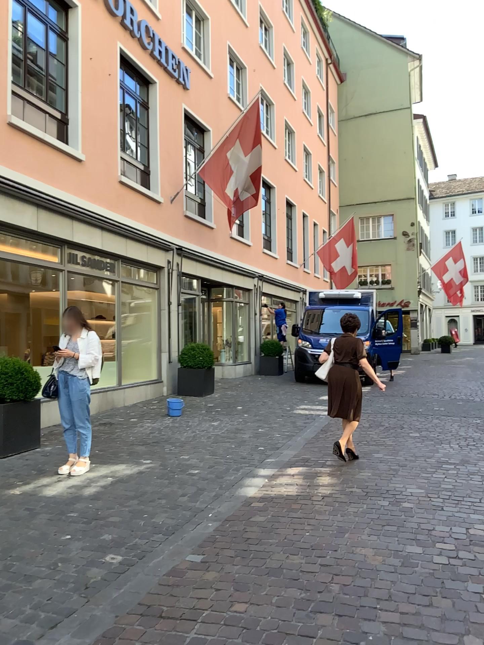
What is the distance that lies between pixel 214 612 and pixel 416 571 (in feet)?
3.81

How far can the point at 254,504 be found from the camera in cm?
421

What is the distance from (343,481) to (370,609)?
213cm

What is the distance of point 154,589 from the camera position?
2885 millimetres

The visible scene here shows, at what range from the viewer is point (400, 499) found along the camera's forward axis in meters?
4.22

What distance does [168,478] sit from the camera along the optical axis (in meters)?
4.97

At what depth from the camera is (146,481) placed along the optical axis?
4891mm

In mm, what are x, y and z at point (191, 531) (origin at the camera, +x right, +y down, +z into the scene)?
(-354, 1453, 3699)

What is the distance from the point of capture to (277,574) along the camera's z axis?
299 centimetres

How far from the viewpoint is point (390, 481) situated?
15.3 feet

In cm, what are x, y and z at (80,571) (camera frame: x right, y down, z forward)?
(-94, 145, 310)

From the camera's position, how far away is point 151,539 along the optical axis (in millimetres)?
3582

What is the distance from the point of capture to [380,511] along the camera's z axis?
3945mm

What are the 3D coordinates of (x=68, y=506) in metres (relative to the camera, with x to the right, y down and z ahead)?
(-1.37, 1.45, 4.20)
